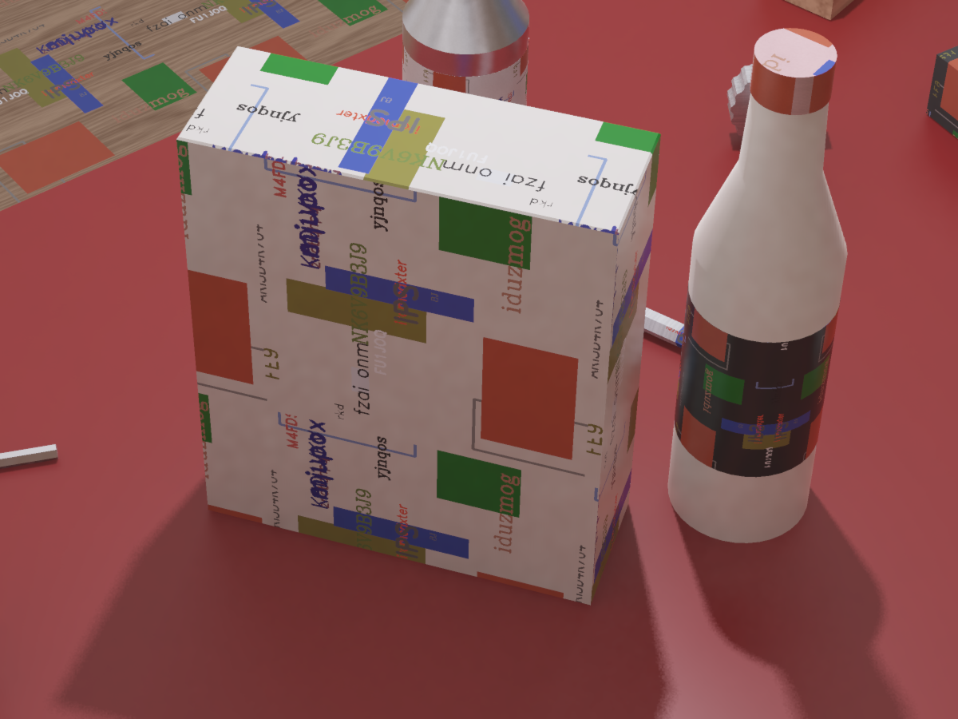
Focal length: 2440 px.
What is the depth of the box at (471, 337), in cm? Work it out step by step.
Actual size ≈ 18.1 cm
Edge pixels: (188, 279), (639, 372)
Size in the image = √((639 − 188)² + (372 − 279)²) = 460 px
Depth = focal length × actual size ÷ size in the image = 2440 × 18.1 ÷ 460 = 96.0 cm
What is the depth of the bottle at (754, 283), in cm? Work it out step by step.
Actual size ≈ 5.8 cm
Edge pixels: (689, 274), (839, 296)
Size in the image = √((839 − 689)² + (296 − 274)²) = 152 px
Depth = focal length × actual size ÷ size in the image = 2440 × 5.8 ÷ 152 = 93.1 cm
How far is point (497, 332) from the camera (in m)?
0.909
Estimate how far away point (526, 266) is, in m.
0.883
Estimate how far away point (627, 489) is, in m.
1.026
